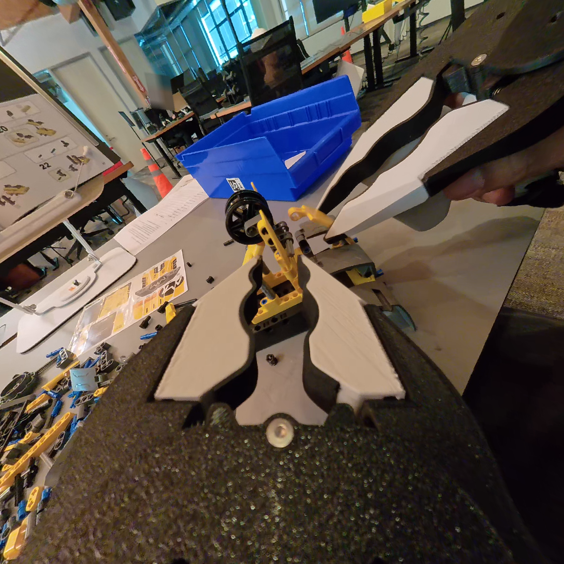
The range from the camera to the point at (152, 132) is 394.1 centimeters.
Measured from the camera, the open instruction booklet near (36, 146) is 34.5 centimeters away.
The range from the camera to the point at (548, 319) is 25.6 centimeters.
The camera is separated from the point at (400, 333) by 8.3 centimeters.
The grey table near (412, 274) sits 20.6 centimeters from the camera.
The depth of the point at (418, 150) is 12.6 centimeters.
A string stretched from the open instruction booklet near (36, 146) to the point at (418, 150) would measure 49.9 centimeters.
